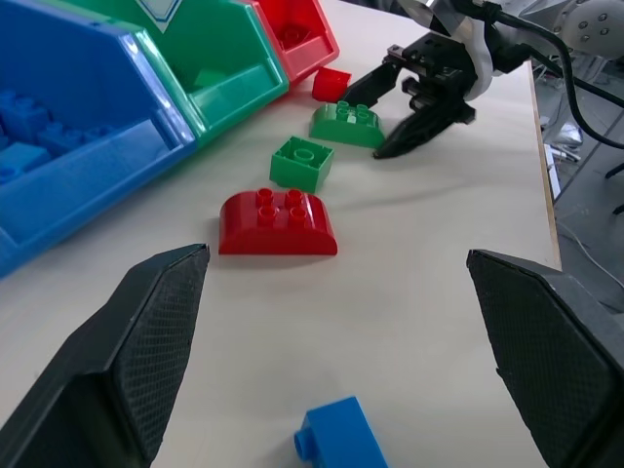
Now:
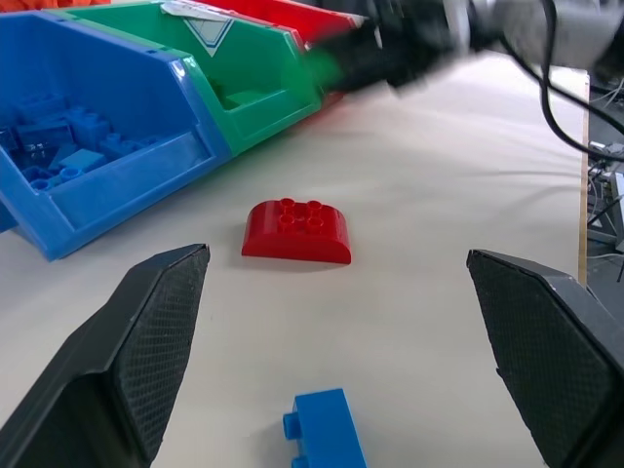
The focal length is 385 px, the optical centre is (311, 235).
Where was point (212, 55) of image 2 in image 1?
[163, 31]
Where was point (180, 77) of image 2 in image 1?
[133, 55]
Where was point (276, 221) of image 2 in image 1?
[255, 215]
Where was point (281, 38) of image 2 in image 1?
[242, 12]
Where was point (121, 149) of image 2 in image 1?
[65, 142]
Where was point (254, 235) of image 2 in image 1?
[232, 231]
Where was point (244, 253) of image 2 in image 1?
[221, 252]
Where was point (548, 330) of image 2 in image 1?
on the gripper
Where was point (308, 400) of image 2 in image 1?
[321, 413]
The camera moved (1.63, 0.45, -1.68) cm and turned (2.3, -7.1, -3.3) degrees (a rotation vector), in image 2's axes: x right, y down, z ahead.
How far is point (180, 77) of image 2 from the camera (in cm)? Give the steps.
Same point in image 1: (133, 55)
Lens distortion: small
With the camera's turn undone = (133, 55) rotated by (-2.3, 7.1, 3.3) degrees = (200, 73)
Parallax in x = 200 - 180 = 20 px
Pixels from centre = 200 - 311 = -111 px
Depth = (focal length * move right - pixels from centre * move ahead) / parallax = (385 * 1.63 - (-111) * (-1.68)) / 20 = (627.55 - 186.48) / 20 = 441.07 / 20 = 22.1 cm
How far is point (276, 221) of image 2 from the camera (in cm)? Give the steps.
Same point in image 1: (255, 215)
Lens distortion: small
With the camera's turn undone = (255, 215) rotated by (-2.3, 7.1, 3.3) degrees = (304, 229)
Parallax in x = 304 - 276 = 28 px
Pixels from centre = 304 - 311 = -7 px
Depth = (focal length * move right - pixels from centre * move ahead) / parallax = (385 * 1.63 - (-7) * (-1.68)) / 28 = (627.55 - 11.76) / 28 = 615.79 / 28 = 22.0 cm
